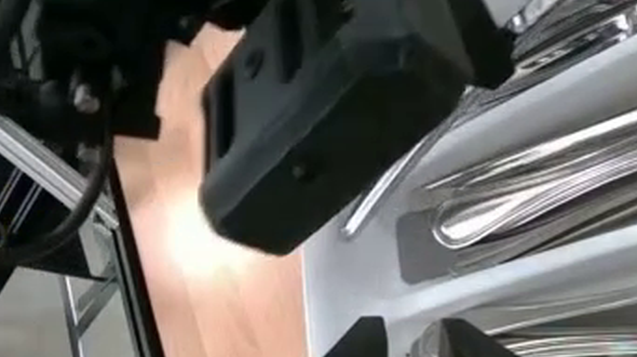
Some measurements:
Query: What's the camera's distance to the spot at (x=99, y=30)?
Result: 157 mm.
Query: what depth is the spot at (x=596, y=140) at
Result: 207 mm.
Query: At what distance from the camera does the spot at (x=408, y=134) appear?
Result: 101 mm.
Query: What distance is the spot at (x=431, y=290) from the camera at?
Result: 242 mm.
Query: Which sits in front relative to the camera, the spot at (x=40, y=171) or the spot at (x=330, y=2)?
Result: The spot at (x=330, y=2).
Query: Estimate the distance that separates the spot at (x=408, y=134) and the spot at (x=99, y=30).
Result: 94 mm.
